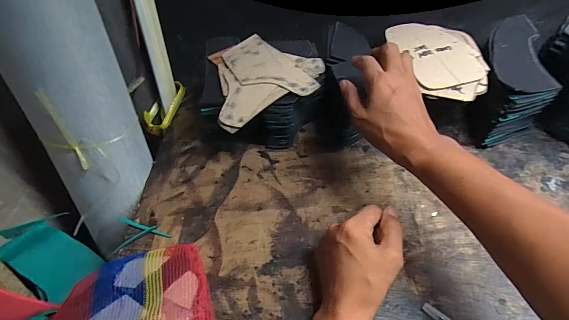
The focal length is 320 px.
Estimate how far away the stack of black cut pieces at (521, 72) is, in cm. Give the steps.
Endpoints: (523, 14), (512, 137)
Physical span ≈ 16.9 cm
Span in the image = √((523 − 512)² + (137 − 14)²) = 123 px
Distance = focal length × physical span ÷ span in the image = 320 × 16.9 ÷ 123 = 44.0 cm
